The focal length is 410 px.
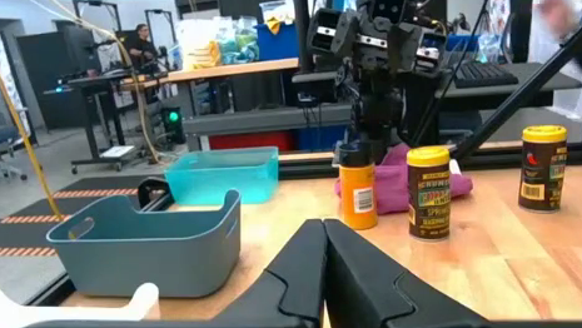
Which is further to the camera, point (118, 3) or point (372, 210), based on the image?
point (118, 3)

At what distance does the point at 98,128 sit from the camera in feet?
16.756

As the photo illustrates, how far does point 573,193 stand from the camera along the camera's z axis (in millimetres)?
583

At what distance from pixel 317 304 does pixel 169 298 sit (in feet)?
1.364

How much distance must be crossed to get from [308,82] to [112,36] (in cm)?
399.4

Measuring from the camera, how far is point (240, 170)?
0.670 metres

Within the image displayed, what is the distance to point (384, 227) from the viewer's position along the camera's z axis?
1.796ft

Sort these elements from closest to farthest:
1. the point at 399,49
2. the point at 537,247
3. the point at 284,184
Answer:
the point at 537,247
the point at 399,49
the point at 284,184

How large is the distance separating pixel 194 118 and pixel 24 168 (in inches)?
137.89

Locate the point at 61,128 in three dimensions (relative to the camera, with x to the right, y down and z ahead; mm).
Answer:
(-3357, -521, 5853)

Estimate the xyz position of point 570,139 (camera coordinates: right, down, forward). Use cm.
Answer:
(50.7, -4.4, 74.3)

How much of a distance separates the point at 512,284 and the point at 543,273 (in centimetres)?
4.1

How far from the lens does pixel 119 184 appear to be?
379.6cm

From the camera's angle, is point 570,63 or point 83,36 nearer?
point 570,63

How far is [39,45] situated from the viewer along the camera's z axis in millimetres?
5396

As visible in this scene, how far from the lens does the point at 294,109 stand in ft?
8.104

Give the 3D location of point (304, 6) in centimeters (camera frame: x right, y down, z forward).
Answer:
(4.4, -51.1, 133.1)

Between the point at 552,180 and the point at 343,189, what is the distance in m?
0.268

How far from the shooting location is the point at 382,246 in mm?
499

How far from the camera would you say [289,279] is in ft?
0.231

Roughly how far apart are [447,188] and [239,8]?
2.799m

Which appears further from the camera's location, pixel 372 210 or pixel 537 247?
pixel 372 210

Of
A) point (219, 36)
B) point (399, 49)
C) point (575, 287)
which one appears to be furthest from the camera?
point (219, 36)
